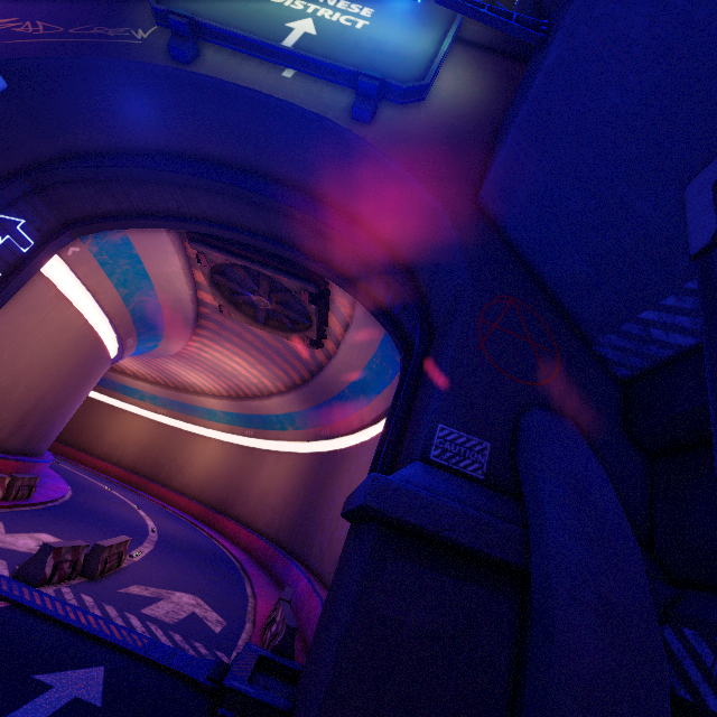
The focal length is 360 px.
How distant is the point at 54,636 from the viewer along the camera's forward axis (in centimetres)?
650

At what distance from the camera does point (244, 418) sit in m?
36.5

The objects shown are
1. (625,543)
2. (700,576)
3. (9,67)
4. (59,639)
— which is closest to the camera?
(625,543)

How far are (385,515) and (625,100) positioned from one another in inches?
260

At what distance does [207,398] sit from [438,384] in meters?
37.4

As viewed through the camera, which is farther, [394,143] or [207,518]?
[207,518]

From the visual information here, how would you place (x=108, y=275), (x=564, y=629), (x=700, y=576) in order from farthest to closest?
1. (x=108, y=275)
2. (x=700, y=576)
3. (x=564, y=629)

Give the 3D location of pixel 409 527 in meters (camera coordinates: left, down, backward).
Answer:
(-0.66, 2.17, -4.62)

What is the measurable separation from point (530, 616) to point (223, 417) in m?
38.8

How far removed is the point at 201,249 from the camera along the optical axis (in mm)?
14133

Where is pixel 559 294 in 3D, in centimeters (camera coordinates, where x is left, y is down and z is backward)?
(-401, -128, -715)

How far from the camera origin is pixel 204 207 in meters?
12.7

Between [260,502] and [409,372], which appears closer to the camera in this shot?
[409,372]

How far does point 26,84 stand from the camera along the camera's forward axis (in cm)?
924

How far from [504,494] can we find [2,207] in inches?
590

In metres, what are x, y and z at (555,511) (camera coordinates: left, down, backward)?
(-2.40, 1.86, -4.37)

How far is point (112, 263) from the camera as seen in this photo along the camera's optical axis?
15.1 meters

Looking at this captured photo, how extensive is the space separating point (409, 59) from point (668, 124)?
7274 millimetres

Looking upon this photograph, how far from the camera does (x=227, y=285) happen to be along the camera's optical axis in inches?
641

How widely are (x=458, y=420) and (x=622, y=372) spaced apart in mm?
3253

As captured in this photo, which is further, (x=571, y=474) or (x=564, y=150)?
(x=564, y=150)

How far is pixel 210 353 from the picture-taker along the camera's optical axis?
28438 millimetres

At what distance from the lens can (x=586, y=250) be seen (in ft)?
20.7
